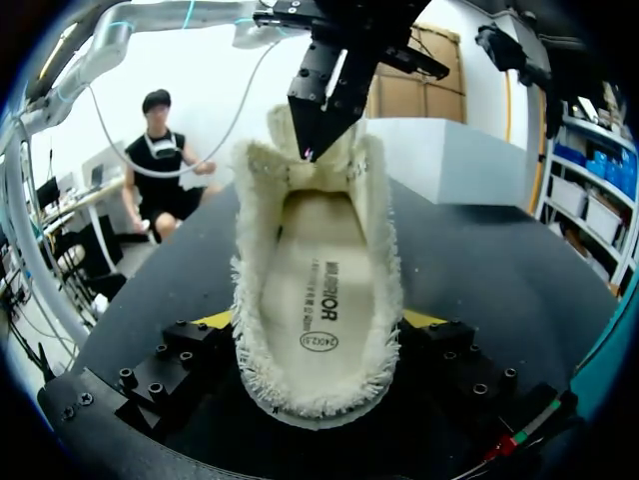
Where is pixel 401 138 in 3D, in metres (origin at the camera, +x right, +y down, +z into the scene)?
(0.169, -0.204, 0.384)

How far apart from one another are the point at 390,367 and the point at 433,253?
0.15 m

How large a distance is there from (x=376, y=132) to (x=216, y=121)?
4.209 feet

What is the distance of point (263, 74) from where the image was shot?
1.11 m

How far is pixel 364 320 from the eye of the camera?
0.323 feet

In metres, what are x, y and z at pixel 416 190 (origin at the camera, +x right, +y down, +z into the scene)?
(0.180, -0.087, 0.362)

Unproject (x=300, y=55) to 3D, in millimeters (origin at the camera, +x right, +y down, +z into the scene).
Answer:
(-141, -1247, 1059)

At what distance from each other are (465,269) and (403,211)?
13.7 centimetres

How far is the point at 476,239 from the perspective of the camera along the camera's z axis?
20.9 cm

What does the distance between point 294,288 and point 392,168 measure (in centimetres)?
42.4

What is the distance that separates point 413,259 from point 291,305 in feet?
0.42

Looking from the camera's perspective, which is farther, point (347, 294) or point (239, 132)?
point (239, 132)

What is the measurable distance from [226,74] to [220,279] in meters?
1.59

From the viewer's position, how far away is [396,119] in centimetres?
38.5

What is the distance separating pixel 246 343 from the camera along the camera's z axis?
0.07 metres

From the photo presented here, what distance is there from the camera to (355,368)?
7.6 cm

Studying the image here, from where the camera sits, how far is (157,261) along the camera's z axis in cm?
17.8

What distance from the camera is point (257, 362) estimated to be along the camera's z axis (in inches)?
2.75

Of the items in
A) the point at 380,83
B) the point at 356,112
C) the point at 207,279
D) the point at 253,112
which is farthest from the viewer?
the point at 253,112

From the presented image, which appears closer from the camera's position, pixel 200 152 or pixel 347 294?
pixel 347 294

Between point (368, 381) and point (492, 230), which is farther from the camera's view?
point (492, 230)

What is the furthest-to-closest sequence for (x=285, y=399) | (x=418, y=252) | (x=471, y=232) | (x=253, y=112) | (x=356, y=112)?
(x=253, y=112) → (x=471, y=232) → (x=418, y=252) → (x=356, y=112) → (x=285, y=399)

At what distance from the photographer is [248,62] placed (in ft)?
3.40
